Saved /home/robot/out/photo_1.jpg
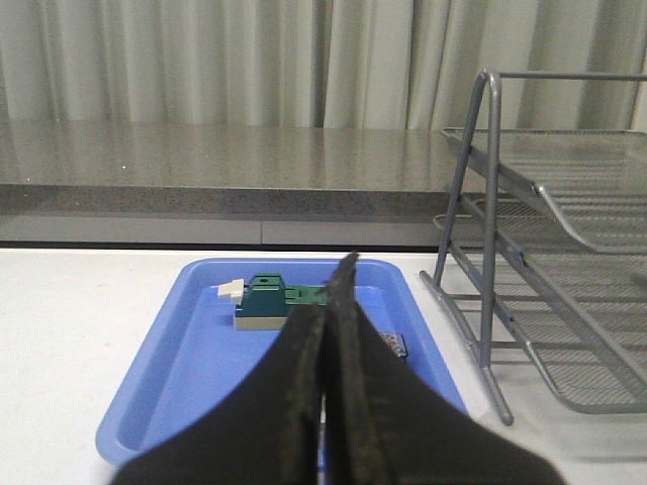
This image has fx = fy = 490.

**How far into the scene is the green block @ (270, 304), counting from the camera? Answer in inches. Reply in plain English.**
Maybe 20.1 in.

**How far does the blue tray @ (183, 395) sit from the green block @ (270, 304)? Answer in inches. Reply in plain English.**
Approximately 5.0 in.

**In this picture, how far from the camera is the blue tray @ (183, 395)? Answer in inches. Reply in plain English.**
It's about 16.5 in away.

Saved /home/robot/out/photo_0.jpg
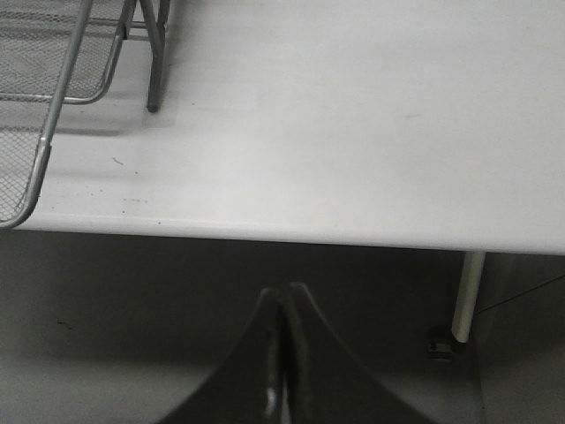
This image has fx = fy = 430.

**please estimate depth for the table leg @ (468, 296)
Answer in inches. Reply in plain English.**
36.0 in, roughly.

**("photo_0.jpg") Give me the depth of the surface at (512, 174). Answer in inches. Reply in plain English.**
Estimated at 15.5 in.

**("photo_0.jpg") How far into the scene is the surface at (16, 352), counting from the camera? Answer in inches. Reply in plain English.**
Its depth is about 40.4 in.

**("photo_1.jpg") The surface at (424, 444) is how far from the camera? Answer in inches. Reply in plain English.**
2.4 in from the camera.

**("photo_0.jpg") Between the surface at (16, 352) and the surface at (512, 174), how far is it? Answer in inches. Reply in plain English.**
Straight line: 43.6 in.

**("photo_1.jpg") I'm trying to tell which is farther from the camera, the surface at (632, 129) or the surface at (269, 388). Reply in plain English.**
The surface at (632, 129), by depth.

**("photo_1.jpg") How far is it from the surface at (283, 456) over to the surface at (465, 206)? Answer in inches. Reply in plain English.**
~19.7 in

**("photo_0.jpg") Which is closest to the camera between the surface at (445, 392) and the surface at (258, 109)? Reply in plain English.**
The surface at (258, 109), I think.

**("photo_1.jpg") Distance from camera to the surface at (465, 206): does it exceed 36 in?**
No.

